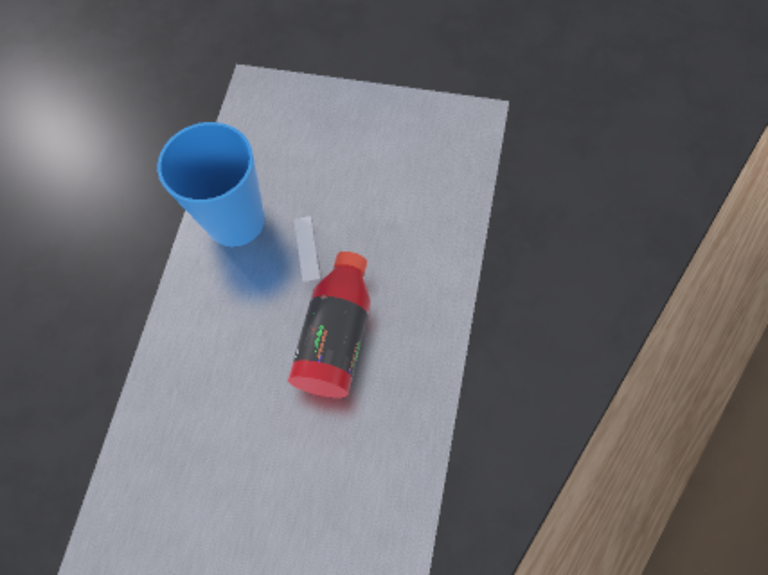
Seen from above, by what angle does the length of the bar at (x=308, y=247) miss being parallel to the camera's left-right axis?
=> 80 deg
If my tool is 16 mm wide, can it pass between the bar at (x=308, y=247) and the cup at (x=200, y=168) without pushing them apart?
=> Yes
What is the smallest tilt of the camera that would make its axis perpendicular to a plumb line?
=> 65 deg
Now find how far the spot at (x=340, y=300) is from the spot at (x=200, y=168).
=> 196 mm
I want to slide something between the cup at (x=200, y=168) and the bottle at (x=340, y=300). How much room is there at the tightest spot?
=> 88 mm
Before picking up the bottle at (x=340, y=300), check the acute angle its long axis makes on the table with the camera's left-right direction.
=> 77 deg
